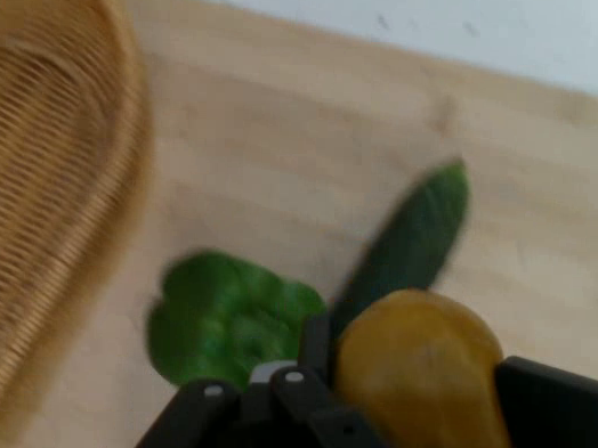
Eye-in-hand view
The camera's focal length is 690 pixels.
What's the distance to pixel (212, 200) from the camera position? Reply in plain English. Maybe 40.5 centimetres.
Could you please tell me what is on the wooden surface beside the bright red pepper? The pepper is actually green rather than red, and a dark green cucumber lies beside it.
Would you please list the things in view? Wicker basket, green pepper, cucumber, rounded orange-yellow item, black gripper, wooden surface
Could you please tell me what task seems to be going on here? The gripper seems to be picking up or moving a rounded orange-yellow item, perhaps to or from the basket.
